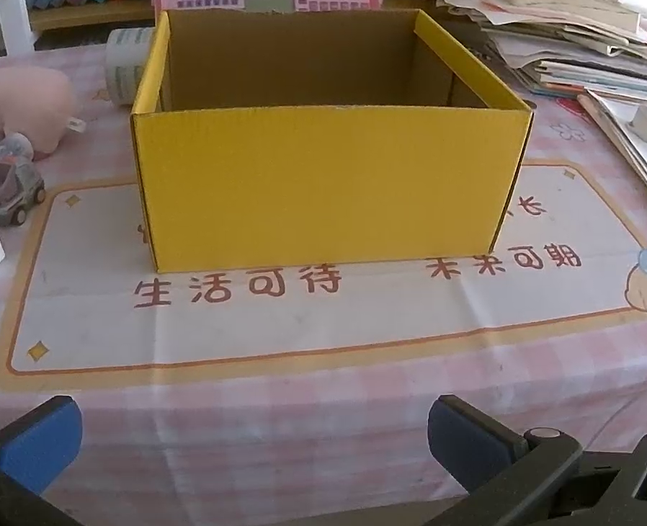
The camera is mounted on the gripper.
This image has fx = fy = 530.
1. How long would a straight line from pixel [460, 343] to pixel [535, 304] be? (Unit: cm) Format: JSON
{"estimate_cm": 7.4}
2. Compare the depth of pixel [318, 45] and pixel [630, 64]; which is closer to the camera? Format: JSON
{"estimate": "pixel [318, 45]"}
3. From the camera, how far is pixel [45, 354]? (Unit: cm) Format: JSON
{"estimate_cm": 29.0}
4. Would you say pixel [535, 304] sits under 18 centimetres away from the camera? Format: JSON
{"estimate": false}
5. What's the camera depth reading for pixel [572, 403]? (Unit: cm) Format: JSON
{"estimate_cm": 32.6}
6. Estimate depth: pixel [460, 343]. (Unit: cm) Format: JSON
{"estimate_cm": 32.7}
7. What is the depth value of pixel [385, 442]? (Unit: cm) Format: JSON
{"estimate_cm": 31.6}
